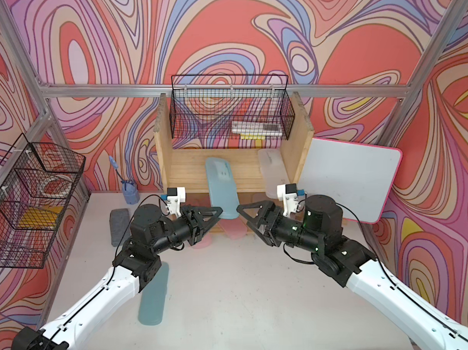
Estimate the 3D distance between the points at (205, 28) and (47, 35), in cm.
44.8
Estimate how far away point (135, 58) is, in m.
0.862
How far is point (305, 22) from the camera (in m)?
0.802
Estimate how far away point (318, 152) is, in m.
1.010
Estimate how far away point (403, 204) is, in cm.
97.1
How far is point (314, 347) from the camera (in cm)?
82.5
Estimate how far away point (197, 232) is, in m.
0.658
